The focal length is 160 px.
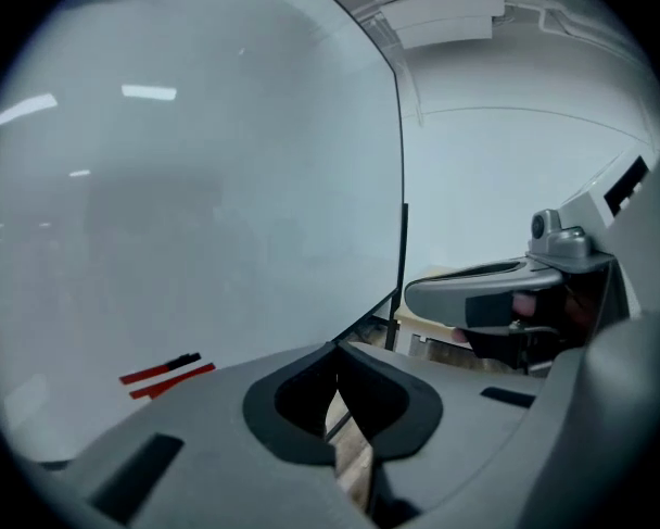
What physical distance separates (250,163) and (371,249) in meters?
0.320

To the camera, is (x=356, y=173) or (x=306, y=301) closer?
(x=306, y=301)

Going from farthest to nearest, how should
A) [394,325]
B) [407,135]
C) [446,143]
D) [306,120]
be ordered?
1. [407,135]
2. [446,143]
3. [394,325]
4. [306,120]

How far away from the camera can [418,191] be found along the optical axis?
1.318m

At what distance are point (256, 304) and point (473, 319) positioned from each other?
211mm

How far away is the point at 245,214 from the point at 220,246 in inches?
1.69

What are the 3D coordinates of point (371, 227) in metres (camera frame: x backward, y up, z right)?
(-0.382, 0.089, 0.100)

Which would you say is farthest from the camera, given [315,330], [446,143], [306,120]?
[446,143]

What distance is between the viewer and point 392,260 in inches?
20.59

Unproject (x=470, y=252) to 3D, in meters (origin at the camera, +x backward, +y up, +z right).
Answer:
(-1.119, 0.095, 1.170)

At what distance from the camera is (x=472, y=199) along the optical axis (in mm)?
1032

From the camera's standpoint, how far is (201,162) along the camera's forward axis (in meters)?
0.116

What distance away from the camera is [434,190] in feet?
4.014

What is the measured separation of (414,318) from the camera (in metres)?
0.569

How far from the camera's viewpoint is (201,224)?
0.130 metres

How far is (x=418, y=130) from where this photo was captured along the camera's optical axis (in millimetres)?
1173

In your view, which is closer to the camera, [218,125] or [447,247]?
[218,125]

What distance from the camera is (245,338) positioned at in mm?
183

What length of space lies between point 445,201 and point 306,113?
1464 millimetres

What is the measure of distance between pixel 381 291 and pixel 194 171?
0.501 meters

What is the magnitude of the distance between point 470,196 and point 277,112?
1.547 m

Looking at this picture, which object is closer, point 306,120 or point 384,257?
point 306,120

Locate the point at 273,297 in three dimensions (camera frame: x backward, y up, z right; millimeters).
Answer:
(-206, -43, -74)
